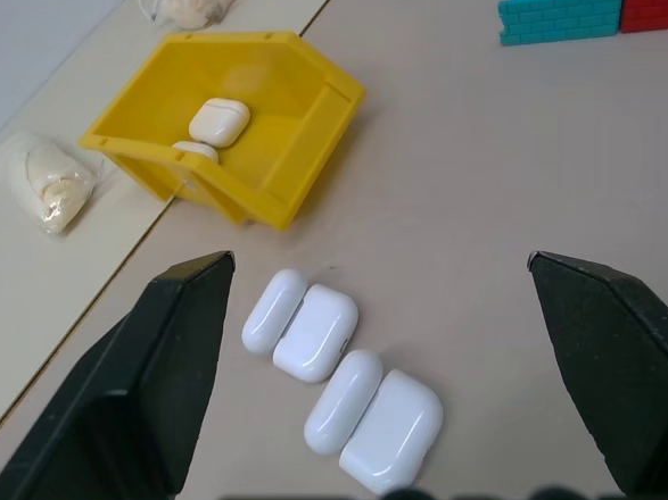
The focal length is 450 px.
- does the point at (180,444) sit further than 18 centimeters away from the lens
A) No
B) Yes
- A
- What's the as-the-crow-flies distance from the point at (204,28) to the point at (85,248)?
A) 40.6 centimeters
B) 27.7 centimeters
- B
- Find the real distance, not the image one, between the point at (180,444) and the point at (407,250).
A) 19.2 centimeters
B) 11.4 centimeters
- A
- In this picture, how far from the camera is the point at (85,248)?
A) 62.8 centimeters
B) 37.1 centimeters
C) 106.2 centimeters
- B
